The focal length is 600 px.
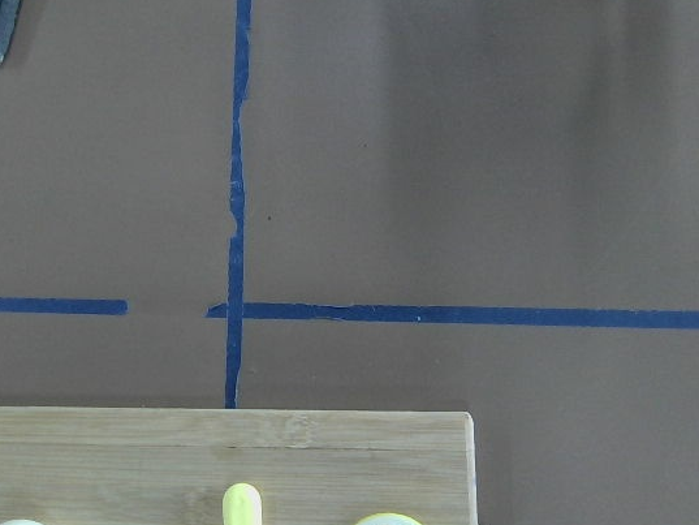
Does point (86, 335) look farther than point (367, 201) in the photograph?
Yes

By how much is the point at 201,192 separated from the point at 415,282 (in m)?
0.147

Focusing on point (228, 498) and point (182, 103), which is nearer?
point (228, 498)

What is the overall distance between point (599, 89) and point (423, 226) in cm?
12.6

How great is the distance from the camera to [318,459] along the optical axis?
34.8cm

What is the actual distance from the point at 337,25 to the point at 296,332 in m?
0.192

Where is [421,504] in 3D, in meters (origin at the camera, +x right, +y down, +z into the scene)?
(0.040, 0.135, 0.340)

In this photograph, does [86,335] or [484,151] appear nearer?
[484,151]

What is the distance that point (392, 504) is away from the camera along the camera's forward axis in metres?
0.342

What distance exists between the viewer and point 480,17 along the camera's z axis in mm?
359

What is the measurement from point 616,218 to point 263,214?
207mm

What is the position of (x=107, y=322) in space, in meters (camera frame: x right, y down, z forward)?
(-0.157, 0.039, 0.387)

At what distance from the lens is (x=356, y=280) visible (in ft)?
1.196

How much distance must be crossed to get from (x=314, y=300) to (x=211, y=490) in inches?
5.00

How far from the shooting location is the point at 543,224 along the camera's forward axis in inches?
13.82

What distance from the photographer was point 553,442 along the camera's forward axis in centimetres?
34.7

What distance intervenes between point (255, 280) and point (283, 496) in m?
0.128

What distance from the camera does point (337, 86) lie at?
36.9 cm

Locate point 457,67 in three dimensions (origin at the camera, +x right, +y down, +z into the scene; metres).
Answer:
(0.064, -0.117, 0.360)

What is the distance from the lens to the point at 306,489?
348 mm

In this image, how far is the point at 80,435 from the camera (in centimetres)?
36.9
